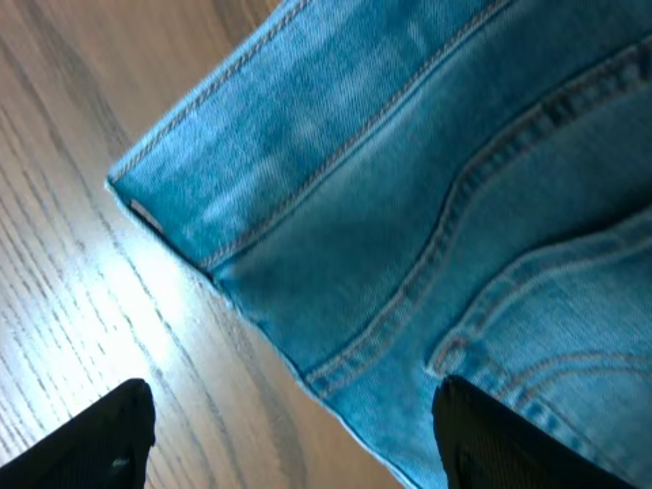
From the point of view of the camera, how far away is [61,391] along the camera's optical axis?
173 millimetres

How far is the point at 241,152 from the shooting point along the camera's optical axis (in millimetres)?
161

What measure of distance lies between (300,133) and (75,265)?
101 mm

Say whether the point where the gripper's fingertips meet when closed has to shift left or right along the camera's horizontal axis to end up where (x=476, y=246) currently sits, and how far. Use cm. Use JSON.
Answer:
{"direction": "right", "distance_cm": 6.4}

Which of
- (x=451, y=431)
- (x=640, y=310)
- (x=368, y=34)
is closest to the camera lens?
(x=451, y=431)

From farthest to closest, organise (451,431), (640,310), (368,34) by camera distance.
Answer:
1. (640,310)
2. (368,34)
3. (451,431)

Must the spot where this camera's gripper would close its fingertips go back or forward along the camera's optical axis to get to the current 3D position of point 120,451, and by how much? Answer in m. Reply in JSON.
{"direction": "back", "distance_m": 0.020}

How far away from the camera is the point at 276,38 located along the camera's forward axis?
15.5 cm

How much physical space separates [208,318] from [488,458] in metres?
0.122

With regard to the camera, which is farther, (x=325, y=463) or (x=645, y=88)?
(x=325, y=463)

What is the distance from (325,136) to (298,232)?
3.7 centimetres

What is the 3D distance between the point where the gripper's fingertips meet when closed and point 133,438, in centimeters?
3.2

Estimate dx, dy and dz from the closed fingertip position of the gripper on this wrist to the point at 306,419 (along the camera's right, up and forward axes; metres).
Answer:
(-0.001, -0.039, 0.089)

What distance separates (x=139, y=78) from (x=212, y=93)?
0.027m

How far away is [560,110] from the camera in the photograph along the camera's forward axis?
0.532ft

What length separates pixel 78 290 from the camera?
166 mm

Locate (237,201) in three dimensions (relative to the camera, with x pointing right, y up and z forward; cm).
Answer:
(-3.4, 1.6, 16.3)

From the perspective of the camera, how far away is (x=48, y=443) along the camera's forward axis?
0.203 feet

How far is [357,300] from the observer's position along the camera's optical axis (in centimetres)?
17.2

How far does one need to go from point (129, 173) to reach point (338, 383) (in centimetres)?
11.5

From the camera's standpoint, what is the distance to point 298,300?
0.561 ft

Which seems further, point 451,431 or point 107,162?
point 107,162

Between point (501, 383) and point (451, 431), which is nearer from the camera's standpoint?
point (451, 431)

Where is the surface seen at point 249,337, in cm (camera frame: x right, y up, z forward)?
(-3.1, -3.7, 17.5)

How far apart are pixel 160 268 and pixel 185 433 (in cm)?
7.2

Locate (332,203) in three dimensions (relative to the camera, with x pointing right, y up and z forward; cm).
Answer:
(0.2, 1.5, 16.4)

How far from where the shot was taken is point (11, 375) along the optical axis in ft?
0.558
